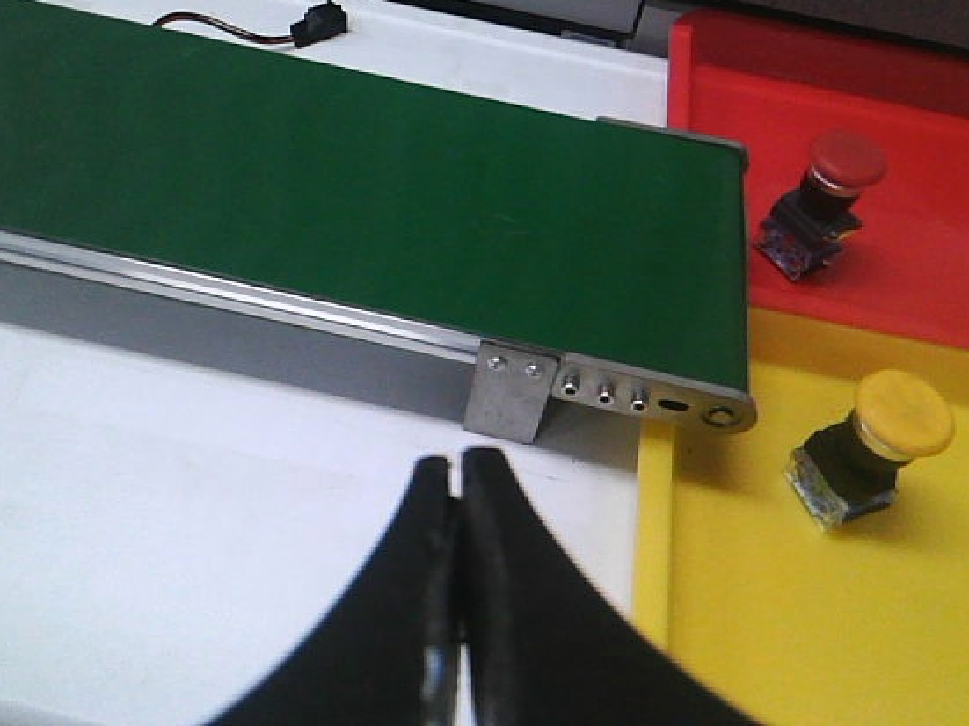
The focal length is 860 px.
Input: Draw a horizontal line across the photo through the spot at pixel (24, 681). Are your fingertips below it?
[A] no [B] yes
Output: [A] no
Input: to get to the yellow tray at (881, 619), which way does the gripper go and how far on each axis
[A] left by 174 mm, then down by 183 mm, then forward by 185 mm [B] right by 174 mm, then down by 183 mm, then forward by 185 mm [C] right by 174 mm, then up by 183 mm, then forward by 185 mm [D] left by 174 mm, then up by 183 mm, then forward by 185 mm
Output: [B] right by 174 mm, then down by 183 mm, then forward by 185 mm
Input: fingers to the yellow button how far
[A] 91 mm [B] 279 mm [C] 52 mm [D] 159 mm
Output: [B] 279 mm
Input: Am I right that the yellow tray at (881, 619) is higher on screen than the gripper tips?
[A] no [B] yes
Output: [A] no
